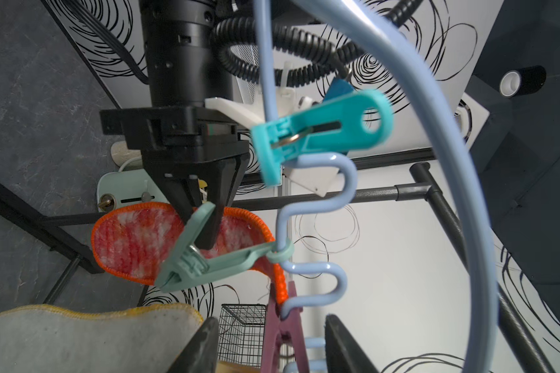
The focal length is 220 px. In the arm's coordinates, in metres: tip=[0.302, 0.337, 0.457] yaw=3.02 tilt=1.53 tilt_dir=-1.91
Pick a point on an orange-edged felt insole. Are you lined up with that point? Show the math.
Orange-edged felt insole: pixel (135, 235)
Spot straight below the gripper: left of the image
Offset right in the image ≈ 0.032 m
Offset up in the image ≈ 0.094 m
Image right, in the arm's axes = (cos(yaw), sin(yaw)) = (cos(3.02), sin(3.02)) = (-0.993, 0.121)
Image up, in the arm's axes = (-sin(yaw), cos(yaw)) = (-0.121, -0.993)
Move = offset right × image right + offset up × image up = 0.032 × (-0.993, 0.121) + 0.094 × (-0.121, -0.993) = (-0.043, -0.089) m
New position = tip + move = (0.302, 0.337) + (-0.043, -0.089) = (0.259, 0.248) m
Distance to move = √((-0.043)² + (-0.089)²) = 0.099 m
Lined up (within 0.02 m)? 0.099 ≥ 0.02, so no
